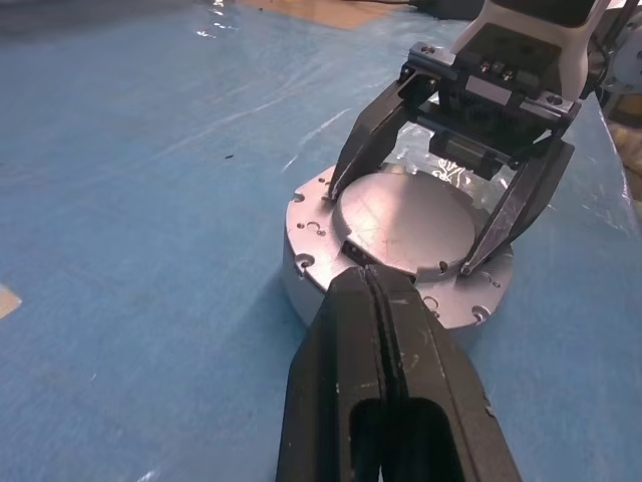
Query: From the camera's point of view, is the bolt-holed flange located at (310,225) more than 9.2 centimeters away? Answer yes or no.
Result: yes
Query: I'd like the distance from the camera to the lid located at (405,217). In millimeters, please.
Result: 159 millimeters
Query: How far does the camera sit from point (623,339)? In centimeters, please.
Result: 18.7 centimeters
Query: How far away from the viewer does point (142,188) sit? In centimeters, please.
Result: 23.5 centimeters
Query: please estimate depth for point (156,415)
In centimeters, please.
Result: 13.6 centimeters
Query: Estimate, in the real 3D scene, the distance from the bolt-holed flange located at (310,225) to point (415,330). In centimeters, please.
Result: 9.8 centimeters
